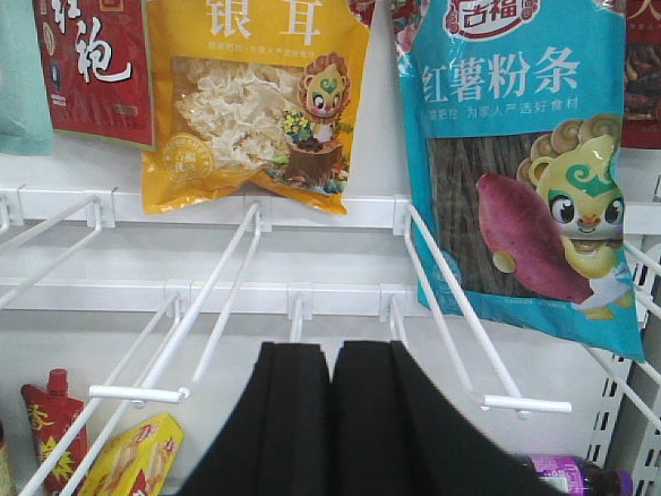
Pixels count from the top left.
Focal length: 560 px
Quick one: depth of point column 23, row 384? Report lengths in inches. 24.8 inches.
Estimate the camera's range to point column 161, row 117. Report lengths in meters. 0.451 meters.
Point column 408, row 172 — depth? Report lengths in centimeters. 54.0 centimeters.
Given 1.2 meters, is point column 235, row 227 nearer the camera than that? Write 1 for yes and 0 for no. 1
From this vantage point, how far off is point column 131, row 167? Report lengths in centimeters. 53.0 centimeters.
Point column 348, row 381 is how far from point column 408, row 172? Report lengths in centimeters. 45.1 centimeters.
